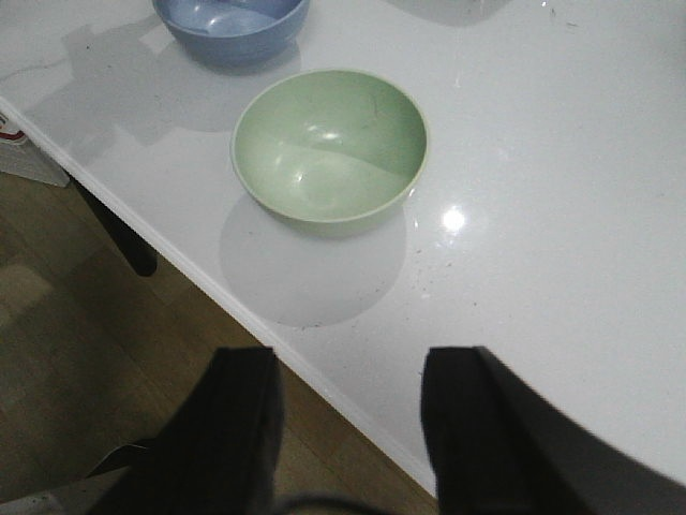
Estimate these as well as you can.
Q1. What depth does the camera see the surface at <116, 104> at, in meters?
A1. about 0.461 meters

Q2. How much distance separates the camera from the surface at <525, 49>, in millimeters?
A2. about 478 millimeters

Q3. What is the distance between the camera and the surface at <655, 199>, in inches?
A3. about 15.5 inches

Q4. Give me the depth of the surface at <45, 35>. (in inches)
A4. about 20.0 inches

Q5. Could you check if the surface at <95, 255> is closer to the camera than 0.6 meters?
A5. no

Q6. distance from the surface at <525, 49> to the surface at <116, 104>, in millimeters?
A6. about 365 millimeters

